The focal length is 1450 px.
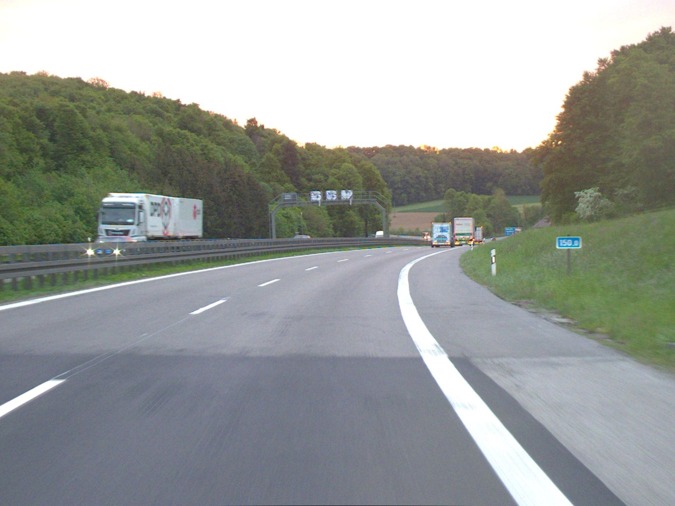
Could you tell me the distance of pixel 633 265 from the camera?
3253 centimetres

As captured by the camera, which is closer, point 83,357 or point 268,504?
point 268,504

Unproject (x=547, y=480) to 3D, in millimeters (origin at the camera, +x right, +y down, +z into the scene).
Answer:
(1314, 1420, 9058)

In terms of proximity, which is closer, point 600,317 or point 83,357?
point 83,357

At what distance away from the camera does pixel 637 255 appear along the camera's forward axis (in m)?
32.9

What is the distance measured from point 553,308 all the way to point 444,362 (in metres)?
12.3

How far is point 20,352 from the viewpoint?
59.6 feet

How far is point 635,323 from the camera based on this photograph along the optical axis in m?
20.5

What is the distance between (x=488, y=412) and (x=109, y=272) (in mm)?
31702

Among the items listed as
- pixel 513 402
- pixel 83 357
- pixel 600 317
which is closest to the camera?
pixel 513 402

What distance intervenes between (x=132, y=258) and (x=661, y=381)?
103ft

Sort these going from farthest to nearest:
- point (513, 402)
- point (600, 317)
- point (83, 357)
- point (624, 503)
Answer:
point (600, 317)
point (83, 357)
point (513, 402)
point (624, 503)

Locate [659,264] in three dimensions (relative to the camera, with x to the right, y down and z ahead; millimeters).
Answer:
(6818, 245, 30620)

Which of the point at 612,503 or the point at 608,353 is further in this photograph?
the point at 608,353

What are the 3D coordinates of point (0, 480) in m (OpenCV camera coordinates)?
(-2.11, 1.41, 9.06)

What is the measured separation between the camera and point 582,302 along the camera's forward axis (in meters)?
26.7

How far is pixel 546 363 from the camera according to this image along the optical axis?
17049 millimetres

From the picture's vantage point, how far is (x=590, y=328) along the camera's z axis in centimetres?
2312

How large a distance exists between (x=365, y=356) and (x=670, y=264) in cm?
1337

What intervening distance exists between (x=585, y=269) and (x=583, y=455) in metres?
26.8

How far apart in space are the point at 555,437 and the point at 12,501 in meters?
4.40

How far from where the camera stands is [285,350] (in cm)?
1898

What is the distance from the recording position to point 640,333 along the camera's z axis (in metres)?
19.7
